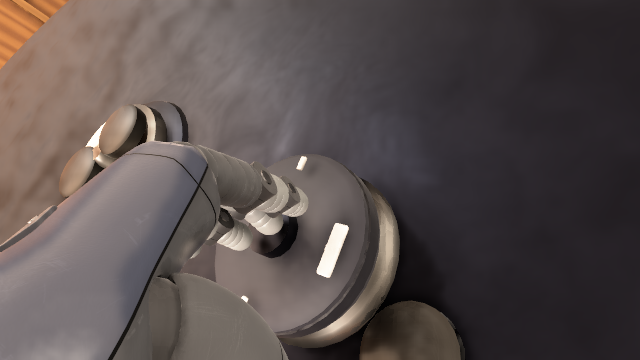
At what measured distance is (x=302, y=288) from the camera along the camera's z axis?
224 millimetres

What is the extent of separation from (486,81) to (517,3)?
54 mm

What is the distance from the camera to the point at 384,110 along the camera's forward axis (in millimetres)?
294

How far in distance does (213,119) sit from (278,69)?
71 millimetres

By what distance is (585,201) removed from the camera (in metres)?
0.208

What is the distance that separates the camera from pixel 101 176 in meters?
0.115

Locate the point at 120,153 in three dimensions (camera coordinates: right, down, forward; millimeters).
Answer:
(-169, -23, 394)

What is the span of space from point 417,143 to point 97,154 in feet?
0.927

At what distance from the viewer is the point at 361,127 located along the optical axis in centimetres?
29.9

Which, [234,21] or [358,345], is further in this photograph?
[234,21]

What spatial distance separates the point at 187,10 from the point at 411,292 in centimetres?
41.2

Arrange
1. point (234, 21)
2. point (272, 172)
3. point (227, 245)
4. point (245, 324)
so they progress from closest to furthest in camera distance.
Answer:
point (245, 324), point (227, 245), point (272, 172), point (234, 21)

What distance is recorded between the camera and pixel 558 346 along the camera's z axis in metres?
0.191

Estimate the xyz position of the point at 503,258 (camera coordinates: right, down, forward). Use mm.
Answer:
(86, 37, 217)

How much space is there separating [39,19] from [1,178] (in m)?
1.545

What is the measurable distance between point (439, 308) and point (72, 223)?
0.177 m

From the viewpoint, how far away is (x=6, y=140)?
0.649 metres

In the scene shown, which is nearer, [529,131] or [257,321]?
[257,321]

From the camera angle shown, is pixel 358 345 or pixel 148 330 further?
pixel 358 345

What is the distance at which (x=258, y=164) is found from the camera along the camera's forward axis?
0.185m

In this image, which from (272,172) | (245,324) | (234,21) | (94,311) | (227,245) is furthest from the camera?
(234,21)

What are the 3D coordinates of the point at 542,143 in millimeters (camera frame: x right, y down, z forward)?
(110, -18, 230)

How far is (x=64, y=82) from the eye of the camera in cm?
62.0
